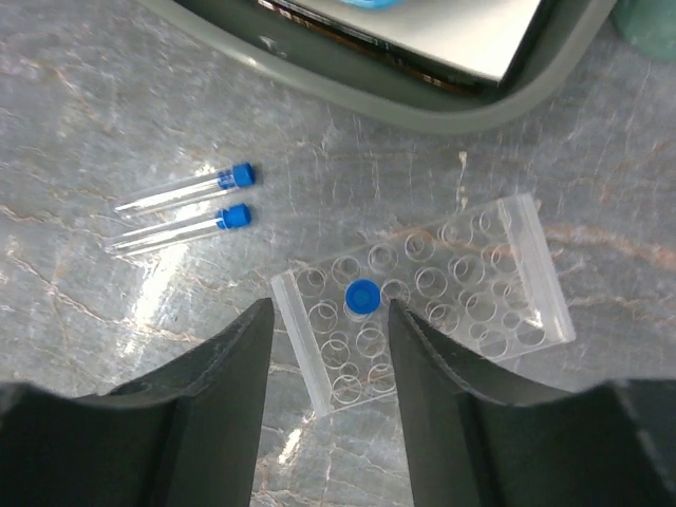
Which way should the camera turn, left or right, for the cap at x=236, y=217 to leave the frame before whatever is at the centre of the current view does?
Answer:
right
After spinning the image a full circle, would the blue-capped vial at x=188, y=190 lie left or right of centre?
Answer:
left
